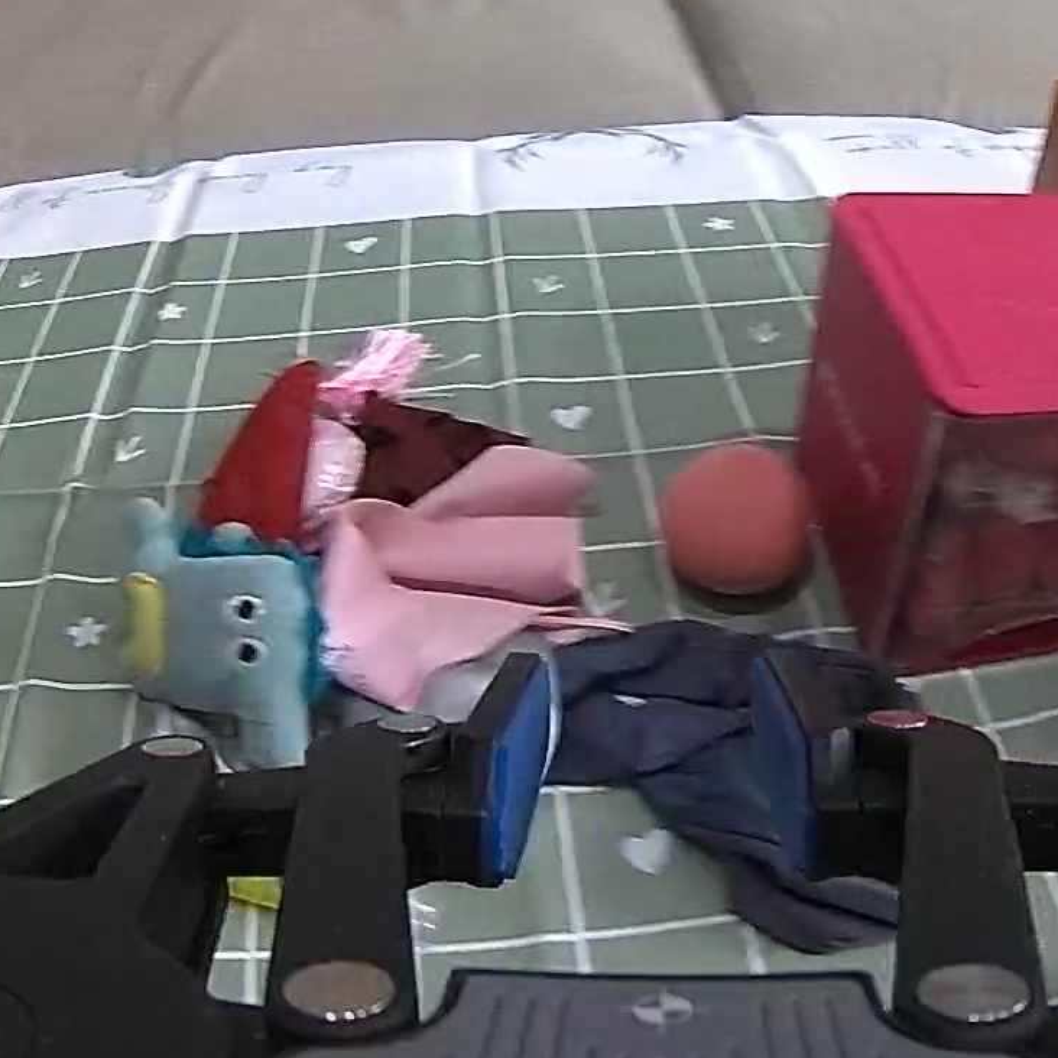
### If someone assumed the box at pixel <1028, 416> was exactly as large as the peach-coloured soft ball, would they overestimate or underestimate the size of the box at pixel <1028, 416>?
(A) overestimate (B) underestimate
B

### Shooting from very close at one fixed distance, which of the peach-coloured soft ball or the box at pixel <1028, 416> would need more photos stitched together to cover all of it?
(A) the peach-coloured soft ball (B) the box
B

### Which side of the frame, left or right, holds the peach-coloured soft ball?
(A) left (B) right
B

